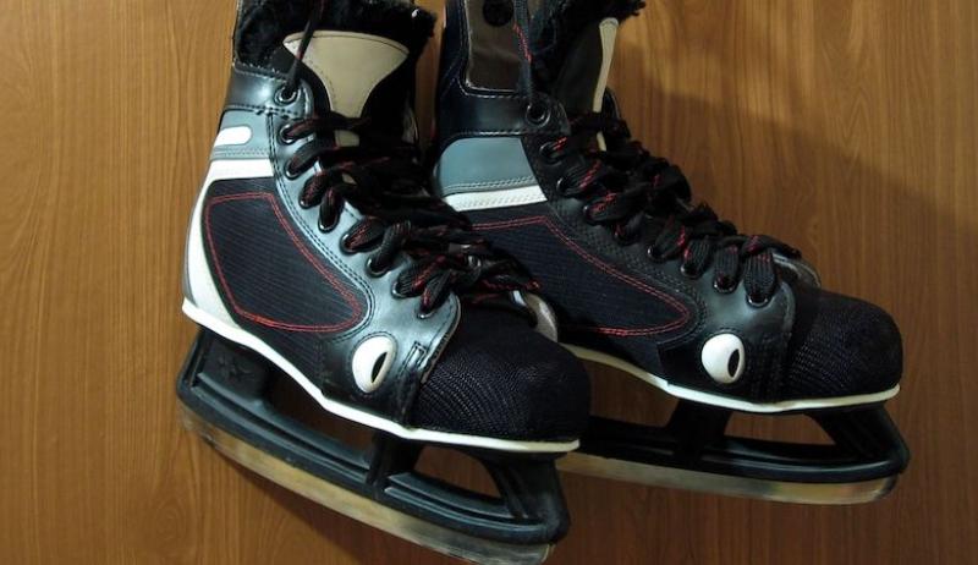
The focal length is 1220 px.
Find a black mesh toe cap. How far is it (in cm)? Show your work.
Location: (504, 383)
Edge pixels: (430, 373), (589, 395)
Size in the image = √((589 - 430)² + (395 - 373)²) = 161 px
Physical size ≈ 9.1 cm
Distance from the camera = focal length × physical size / size in the image = 1220 × 9.1 / 161 = 69.0 cm
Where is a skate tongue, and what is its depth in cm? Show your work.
Location: (351, 70)
Edge pixels: (297, 33), (406, 109)
Size in the image = √((406 - 297)² + (109 - 33)²) = 133 px
Physical size ≈ 8.6 cm
Distance from the camera = focal length × physical size / size in the image = 1220 × 8.6 / 133 = 78.9 cm
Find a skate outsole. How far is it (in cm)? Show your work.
Location: (360, 413)
Edge pixels: (183, 311), (572, 450)
Size in the image = √((572 - 183)² + (450 - 311)²) = 413 px
Physical size ≈ 24.3 cm
Distance from the camera = focal length × physical size / size in the image = 1220 × 24.3 / 413 = 71.8 cm
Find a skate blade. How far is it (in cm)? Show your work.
Location: (729, 482)
Edge pixels: (558, 465), (885, 494)
Size in the image = √((885 - 558)² + (494 - 465)²) = 328 px
Physical size ≈ 21.9 cm
Distance from the camera = focal length × physical size / size in the image = 1220 × 21.9 / 328 = 81.5 cm
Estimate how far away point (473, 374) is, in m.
0.690
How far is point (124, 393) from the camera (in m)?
0.858
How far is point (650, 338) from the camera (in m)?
0.784
